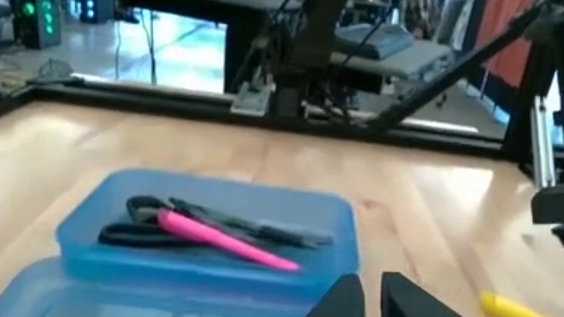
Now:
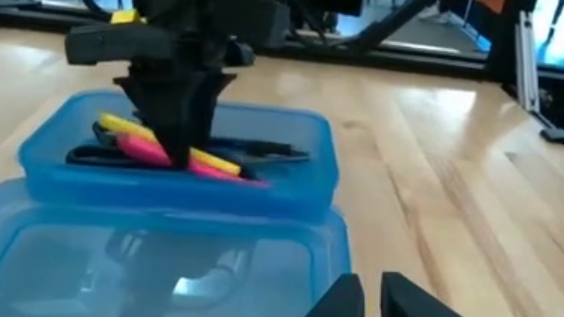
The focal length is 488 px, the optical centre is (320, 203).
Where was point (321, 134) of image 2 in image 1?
[343, 216]
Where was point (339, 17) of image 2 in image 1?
[360, 96]
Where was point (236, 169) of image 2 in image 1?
[258, 251]
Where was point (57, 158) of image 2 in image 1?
[91, 236]
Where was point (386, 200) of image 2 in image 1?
hidden
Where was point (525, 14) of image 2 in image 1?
[540, 99]
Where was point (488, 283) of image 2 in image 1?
out of view
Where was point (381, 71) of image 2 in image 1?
[401, 149]
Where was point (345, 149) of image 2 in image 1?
[366, 230]
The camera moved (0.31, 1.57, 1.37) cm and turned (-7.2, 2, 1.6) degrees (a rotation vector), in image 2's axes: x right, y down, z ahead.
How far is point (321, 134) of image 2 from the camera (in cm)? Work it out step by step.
In image 1: (343, 216)
Lens distortion: small
Corrected for the turn = (343, 216) rotated by (7.2, -2, -1.6) degrees = (325, 154)
Disparity in y = 154 - 134 = 20 px
Pixels from centre = 154 - 203 = -49 px
Depth = (focal length · move down - pixels from centre · move ahead) / disparity = (488 · 1.57 - (-49) · 1.37) / 20 = (766.16 - (-67.13)) / 20 = 833.29 / 20 = 41.7 cm
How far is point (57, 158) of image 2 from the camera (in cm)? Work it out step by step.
In image 1: (91, 236)
Lens distortion: small
Corrected for the turn = (91, 236) rotated by (7.2, -2, -1.6) degrees = (70, 181)
Disparity in y = 181 - 158 = 23 px
Pixels from centre = 181 - 203 = -22 px
Depth = (focal length · move down - pixels from centre · move ahead) / disparity = (488 · 1.57 - (-22) · 1.37) / 23 = (766.16 - (-30.14)) / 23 = 796.3 / 23 = 34.6 cm
